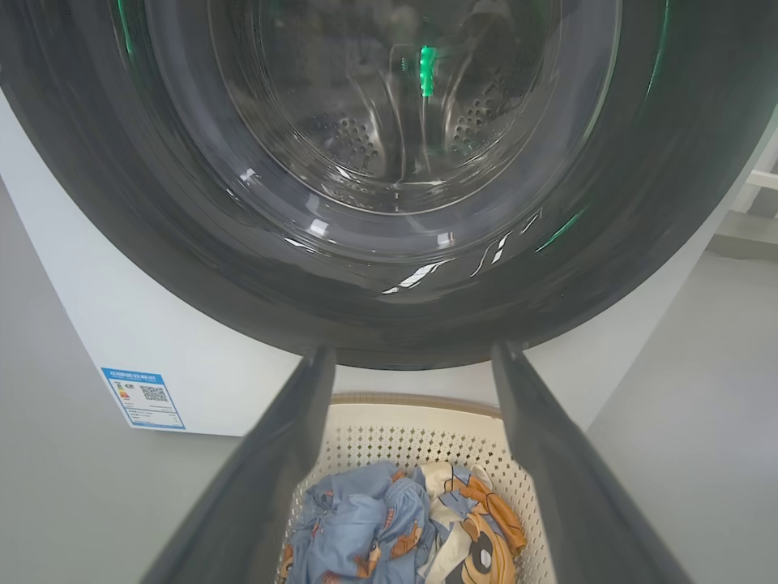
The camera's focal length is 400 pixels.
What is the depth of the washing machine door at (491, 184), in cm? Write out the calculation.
True size ~ 46.1 cm
Edge pixels: (62, 184), (730, 184)
Size in pixels = 730 - 62 = 668 px
Distance = focal length * true size / size in pixels = 400 * 46.1 / 668 = 27.6 cm
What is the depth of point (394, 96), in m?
0.313
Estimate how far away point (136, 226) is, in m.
0.296
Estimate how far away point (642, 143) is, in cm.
26.0
